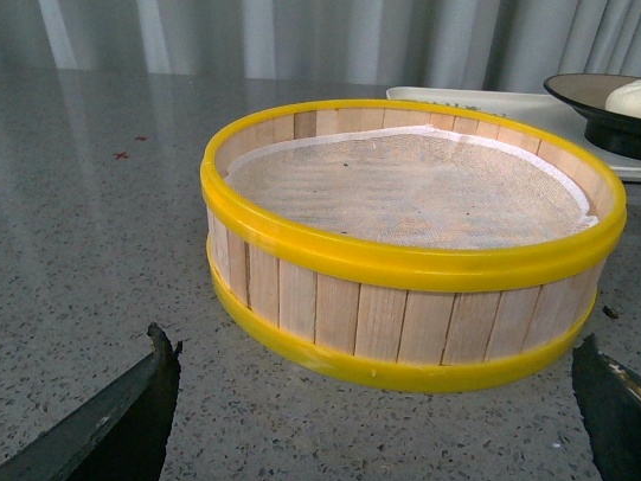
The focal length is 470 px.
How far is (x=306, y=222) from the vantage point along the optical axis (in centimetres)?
26.4

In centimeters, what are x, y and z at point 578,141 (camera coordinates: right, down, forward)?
(28.5, -10.9, 51.9)

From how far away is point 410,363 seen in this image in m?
0.188

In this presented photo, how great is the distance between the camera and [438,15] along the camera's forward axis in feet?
2.266

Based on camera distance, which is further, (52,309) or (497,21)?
(497,21)

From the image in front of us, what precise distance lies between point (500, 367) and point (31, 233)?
282 mm

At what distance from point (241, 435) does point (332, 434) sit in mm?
34

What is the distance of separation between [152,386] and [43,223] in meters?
0.274

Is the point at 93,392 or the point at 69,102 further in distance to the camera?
the point at 69,102

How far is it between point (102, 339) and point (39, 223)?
0.449 feet

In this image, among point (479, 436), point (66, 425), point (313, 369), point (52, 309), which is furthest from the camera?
point (52, 309)

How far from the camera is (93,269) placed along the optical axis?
265 mm

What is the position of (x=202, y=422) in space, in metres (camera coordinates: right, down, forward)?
(-0.046, 0.070, 0.179)

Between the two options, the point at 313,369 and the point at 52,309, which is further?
the point at 52,309

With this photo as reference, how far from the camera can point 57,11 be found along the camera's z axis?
0.673 metres

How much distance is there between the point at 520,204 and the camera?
29.2cm

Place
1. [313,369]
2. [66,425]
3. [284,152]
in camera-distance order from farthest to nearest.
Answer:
[284,152], [313,369], [66,425]

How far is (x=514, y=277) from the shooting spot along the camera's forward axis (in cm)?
17.0

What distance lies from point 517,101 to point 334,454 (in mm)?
615

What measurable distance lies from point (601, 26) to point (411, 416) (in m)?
0.696

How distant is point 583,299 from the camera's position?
205 millimetres

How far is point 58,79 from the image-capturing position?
0.667m

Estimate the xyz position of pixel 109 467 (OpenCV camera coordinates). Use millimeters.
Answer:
(-33, 35, 72)
